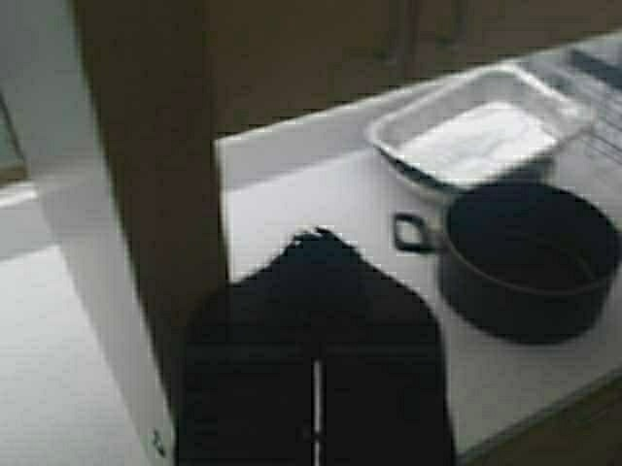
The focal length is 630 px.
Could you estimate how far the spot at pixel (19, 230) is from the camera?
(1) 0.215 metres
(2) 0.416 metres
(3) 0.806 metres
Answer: (3) 0.806 metres
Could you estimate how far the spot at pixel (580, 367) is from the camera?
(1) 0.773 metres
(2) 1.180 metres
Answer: (1) 0.773 metres
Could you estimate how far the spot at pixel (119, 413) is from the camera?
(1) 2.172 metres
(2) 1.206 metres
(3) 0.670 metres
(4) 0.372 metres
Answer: (3) 0.670 metres
